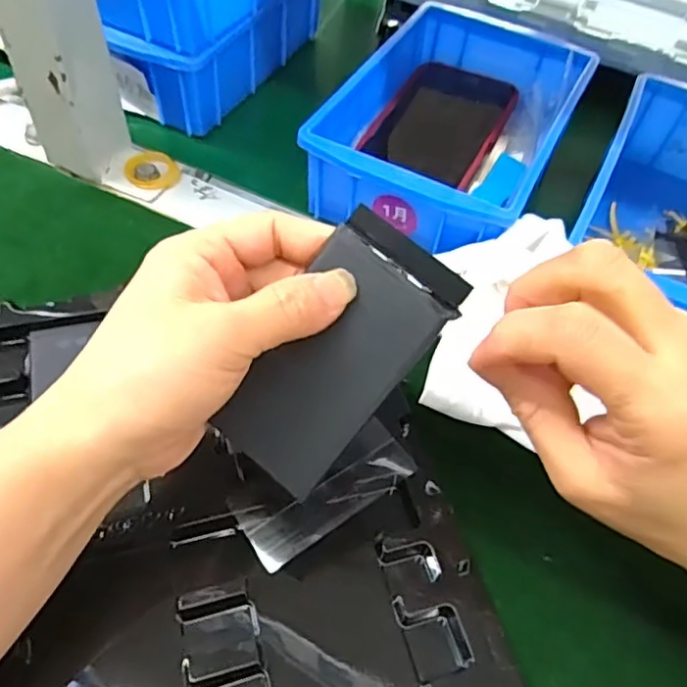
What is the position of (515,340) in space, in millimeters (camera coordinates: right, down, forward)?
(54, -1, 194)

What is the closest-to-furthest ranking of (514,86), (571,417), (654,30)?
(571,417)
(514,86)
(654,30)

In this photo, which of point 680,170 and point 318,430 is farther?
point 680,170

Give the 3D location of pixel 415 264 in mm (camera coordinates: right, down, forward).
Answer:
(27, -30, 234)

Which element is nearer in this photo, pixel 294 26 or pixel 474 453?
pixel 474 453

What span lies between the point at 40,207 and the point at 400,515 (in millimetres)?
288

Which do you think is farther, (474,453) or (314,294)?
(474,453)

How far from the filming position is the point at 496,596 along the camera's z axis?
0.903 ft

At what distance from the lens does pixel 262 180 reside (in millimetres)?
508

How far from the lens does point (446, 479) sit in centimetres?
30.5

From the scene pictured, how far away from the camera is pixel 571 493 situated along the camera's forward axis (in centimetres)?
21.0

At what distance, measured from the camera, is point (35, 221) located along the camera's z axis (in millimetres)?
380

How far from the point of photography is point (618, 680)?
255mm

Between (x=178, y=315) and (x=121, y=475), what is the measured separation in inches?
2.45

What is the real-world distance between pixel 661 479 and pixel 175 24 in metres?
0.36

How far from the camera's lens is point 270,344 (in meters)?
0.22

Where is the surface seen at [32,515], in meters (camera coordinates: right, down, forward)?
(-0.100, 0.055, 0.200)

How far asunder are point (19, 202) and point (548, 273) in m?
0.33

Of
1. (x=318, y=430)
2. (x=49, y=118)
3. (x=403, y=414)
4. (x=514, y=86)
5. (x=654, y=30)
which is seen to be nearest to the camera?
(x=318, y=430)

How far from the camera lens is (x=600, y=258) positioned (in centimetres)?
19.2

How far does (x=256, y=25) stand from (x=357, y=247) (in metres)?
0.28

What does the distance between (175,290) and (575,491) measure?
151 millimetres

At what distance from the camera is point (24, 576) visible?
20.8 centimetres
